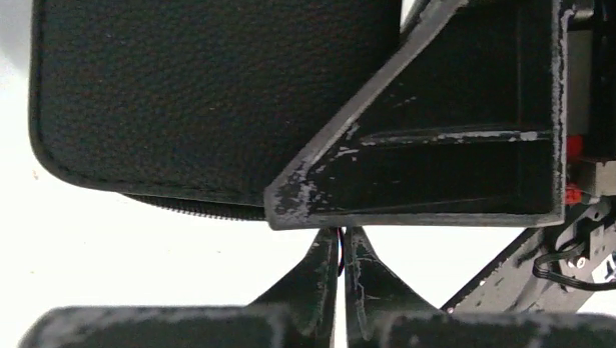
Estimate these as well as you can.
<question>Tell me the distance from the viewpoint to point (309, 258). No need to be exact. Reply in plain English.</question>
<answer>Maybe 108 mm.</answer>
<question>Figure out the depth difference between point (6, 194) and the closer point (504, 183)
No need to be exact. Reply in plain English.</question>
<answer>By about 68 mm.</answer>
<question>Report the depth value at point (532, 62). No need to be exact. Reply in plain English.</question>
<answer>About 101 mm.</answer>
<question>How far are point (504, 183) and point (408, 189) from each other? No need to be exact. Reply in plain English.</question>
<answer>I'd say 26 mm.</answer>
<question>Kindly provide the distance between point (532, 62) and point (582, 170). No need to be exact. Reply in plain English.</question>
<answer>It's about 34 mm.</answer>
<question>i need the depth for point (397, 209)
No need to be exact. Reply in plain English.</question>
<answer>Its depth is about 108 mm.</answer>
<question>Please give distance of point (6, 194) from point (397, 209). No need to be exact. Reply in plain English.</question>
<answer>Around 154 mm.</answer>
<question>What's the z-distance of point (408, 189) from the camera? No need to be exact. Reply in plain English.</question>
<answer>Around 108 mm.</answer>
